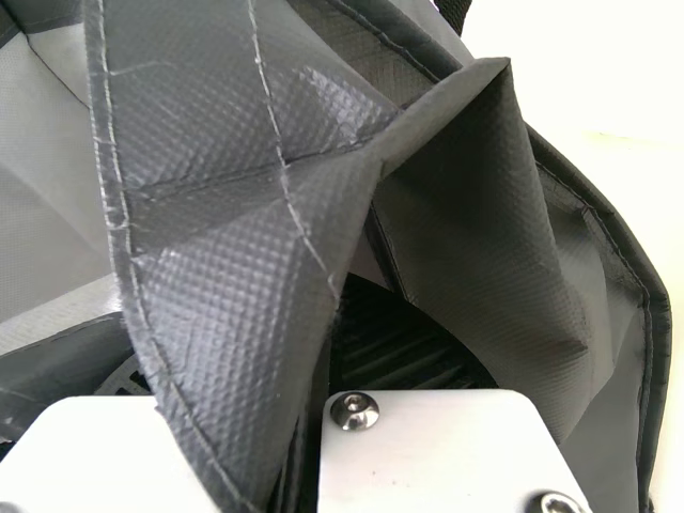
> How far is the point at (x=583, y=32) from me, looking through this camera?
Maybe 0.348 m.
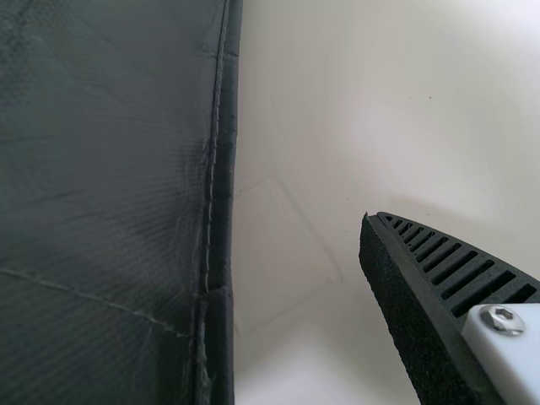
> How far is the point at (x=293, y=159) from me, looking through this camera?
Maybe 0.170 m.
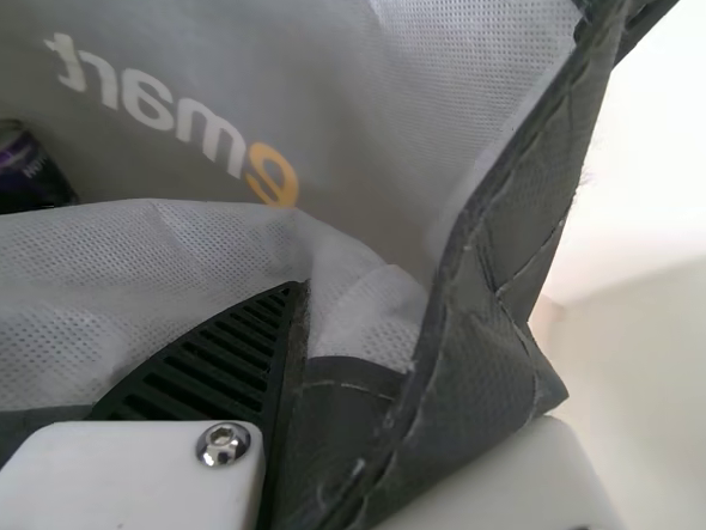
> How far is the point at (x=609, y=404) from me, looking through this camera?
Maybe 0.406 m.
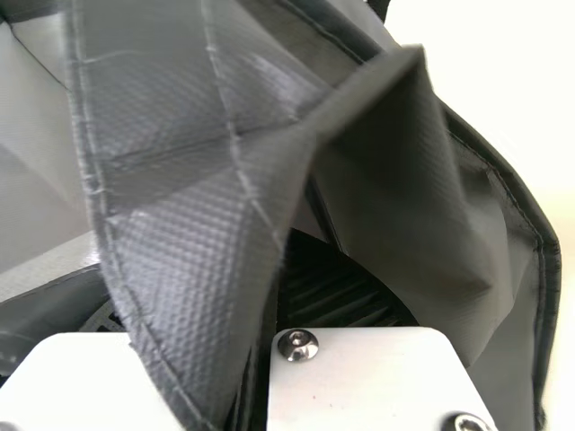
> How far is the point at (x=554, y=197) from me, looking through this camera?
Maybe 0.338 m.
